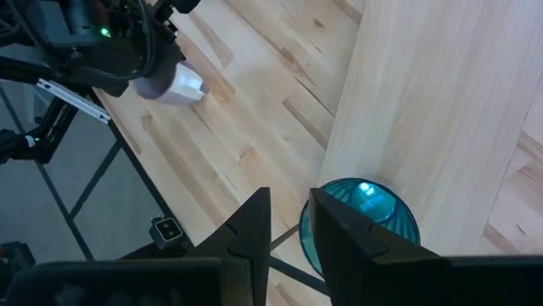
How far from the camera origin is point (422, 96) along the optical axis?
13.01 inches

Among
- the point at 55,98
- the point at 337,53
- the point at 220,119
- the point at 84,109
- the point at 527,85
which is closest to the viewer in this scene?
the point at 527,85

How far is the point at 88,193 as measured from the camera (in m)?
0.698

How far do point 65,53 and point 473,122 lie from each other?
0.417 m

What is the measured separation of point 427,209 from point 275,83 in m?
0.288

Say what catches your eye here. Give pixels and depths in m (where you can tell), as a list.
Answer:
- shelf (441, 110): 0.321 m
- teal cup (375, 201)

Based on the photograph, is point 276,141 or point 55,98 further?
point 55,98

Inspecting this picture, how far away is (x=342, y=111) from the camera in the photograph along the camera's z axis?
14.63 inches

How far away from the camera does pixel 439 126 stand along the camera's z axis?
0.322 metres

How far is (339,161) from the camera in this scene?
374mm

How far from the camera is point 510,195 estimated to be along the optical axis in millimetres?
322

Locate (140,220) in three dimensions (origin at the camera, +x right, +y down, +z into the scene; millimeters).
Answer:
(-287, 152, 610)

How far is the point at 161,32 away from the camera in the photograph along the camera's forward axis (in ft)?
1.048

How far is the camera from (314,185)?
1.412ft

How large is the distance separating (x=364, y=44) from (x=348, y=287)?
350mm

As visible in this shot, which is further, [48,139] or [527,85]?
[48,139]

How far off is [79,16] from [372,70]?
32.0cm

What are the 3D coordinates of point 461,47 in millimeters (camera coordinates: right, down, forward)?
(219, -119, 311)
